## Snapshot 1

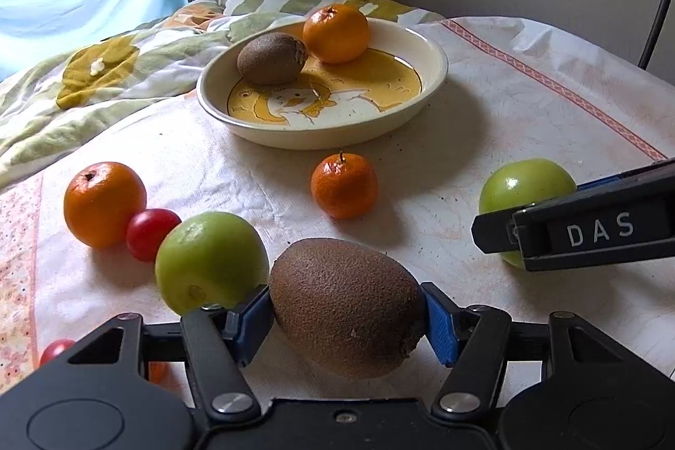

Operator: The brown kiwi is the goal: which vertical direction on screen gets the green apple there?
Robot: down
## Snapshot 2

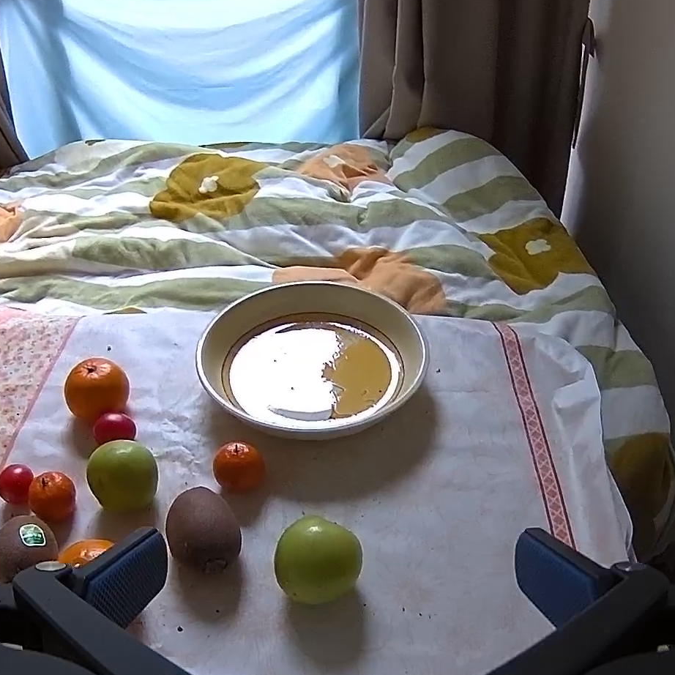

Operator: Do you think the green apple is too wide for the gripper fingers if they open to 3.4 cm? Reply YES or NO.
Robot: YES
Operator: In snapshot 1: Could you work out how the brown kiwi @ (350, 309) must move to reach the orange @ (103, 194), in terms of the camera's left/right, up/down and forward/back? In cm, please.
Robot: left: 14.1 cm, then up: 3.9 cm, then forward: 7.3 cm
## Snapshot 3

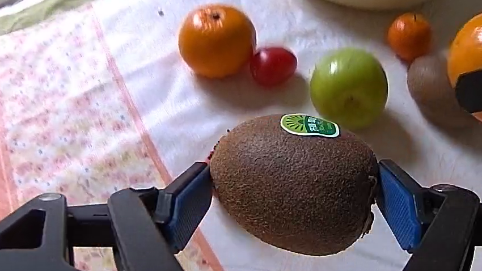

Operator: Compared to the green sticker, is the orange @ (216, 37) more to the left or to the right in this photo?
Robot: left
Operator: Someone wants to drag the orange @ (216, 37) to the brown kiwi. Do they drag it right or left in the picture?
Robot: right
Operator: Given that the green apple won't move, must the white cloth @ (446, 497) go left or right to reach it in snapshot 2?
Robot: left
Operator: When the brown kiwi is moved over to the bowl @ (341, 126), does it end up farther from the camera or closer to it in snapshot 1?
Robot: farther
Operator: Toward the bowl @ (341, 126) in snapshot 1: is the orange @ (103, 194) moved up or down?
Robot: up
